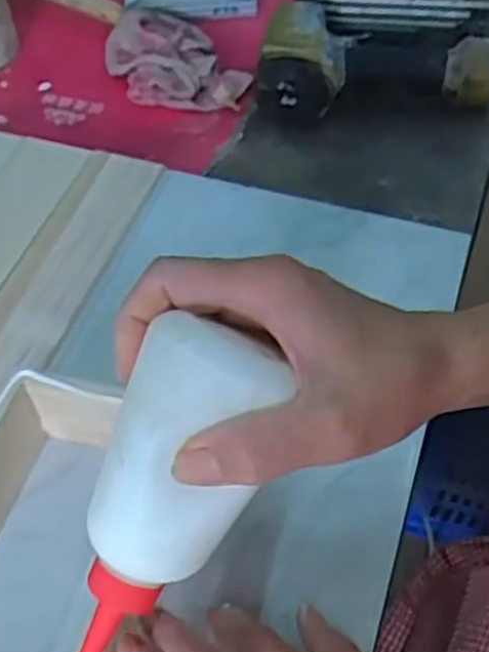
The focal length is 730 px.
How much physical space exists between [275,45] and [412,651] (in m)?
0.45

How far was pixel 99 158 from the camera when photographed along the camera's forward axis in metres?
0.59

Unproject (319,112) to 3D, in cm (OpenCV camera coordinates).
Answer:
(6.1, -16.8, 61.4)

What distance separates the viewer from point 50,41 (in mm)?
741

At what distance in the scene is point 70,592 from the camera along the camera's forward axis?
0.37 meters

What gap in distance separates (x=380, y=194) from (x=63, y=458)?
32.3cm

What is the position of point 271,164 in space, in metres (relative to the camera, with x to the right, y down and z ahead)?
(0.022, -0.126, 0.607)

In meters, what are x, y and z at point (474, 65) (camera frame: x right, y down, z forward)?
(0.179, -0.199, 0.594)

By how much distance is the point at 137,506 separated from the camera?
0.861 ft

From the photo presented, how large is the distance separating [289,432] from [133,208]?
0.33 metres

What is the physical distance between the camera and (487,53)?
23.52 inches

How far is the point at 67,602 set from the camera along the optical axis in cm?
37.2

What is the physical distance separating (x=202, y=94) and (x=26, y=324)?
0.28 metres

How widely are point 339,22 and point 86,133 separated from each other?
0.795ft

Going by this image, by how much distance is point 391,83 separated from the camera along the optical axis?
0.62 m

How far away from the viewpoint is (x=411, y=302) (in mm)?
511

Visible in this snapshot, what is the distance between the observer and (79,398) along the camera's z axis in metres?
0.39
